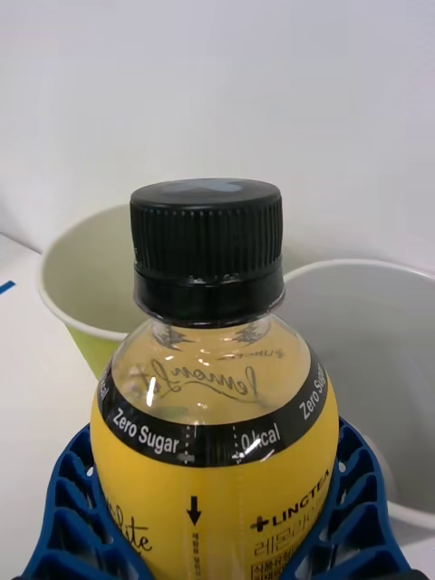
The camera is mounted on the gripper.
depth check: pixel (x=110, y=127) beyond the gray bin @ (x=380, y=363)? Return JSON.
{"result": true}
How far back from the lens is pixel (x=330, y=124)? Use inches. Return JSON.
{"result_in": 11}
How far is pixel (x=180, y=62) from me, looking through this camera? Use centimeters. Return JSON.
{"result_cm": 31}
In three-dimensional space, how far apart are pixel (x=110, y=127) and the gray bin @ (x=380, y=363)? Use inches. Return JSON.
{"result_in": 15}
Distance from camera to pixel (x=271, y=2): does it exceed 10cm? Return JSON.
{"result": true}
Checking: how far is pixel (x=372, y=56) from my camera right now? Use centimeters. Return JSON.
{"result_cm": 24}
